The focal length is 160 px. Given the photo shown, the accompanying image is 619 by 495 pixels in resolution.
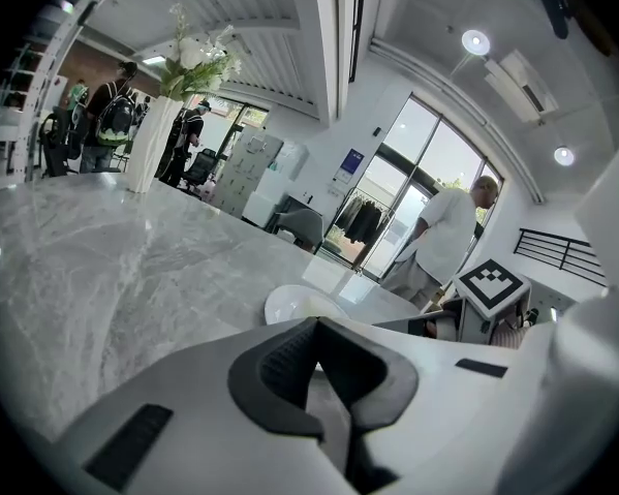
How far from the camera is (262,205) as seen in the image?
2.630 meters

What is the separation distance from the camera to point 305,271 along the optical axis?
15.42 inches

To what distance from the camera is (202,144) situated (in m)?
3.135

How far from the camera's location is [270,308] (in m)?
0.214

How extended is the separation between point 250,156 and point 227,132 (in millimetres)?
1620

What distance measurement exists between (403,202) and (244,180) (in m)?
3.273

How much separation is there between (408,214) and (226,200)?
3.799 metres

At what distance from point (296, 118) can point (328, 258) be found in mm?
3053

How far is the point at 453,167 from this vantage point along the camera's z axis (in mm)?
2597

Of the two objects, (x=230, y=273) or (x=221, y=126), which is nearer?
(x=230, y=273)

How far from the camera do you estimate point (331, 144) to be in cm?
271.5

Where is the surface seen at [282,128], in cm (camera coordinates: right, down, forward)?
(-57.2, -244.9, 274.5)

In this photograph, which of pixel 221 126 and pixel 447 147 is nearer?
pixel 447 147

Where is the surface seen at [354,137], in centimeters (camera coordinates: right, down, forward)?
(88.3, -216.0, 262.8)

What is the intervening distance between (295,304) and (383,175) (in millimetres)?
3459

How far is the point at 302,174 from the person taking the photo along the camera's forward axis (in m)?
2.905

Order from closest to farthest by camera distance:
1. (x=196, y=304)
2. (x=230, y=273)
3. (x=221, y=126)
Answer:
1. (x=196, y=304)
2. (x=230, y=273)
3. (x=221, y=126)

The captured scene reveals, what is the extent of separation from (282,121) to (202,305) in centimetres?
373.3

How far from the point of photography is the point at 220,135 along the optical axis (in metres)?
3.143

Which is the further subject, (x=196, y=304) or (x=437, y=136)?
(x=437, y=136)

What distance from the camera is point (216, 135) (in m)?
3.140

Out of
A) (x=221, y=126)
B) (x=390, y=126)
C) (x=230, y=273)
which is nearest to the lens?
(x=230, y=273)

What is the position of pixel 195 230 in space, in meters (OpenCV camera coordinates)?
(-0.229, -0.032, 0.278)
